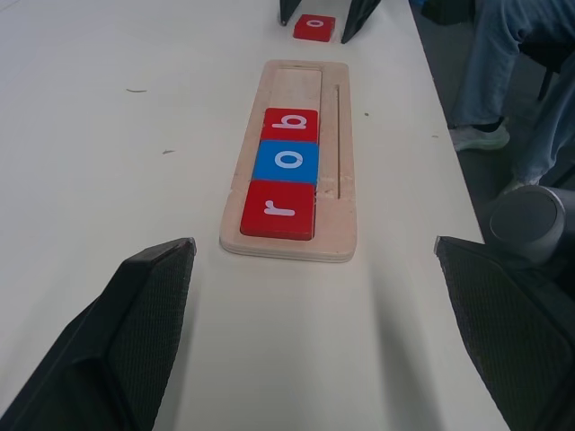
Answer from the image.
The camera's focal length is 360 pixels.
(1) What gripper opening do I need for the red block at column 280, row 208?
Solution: Probably around 3.2 centimetres.
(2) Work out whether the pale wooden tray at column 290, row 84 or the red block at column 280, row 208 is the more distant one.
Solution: The pale wooden tray, I'd say.
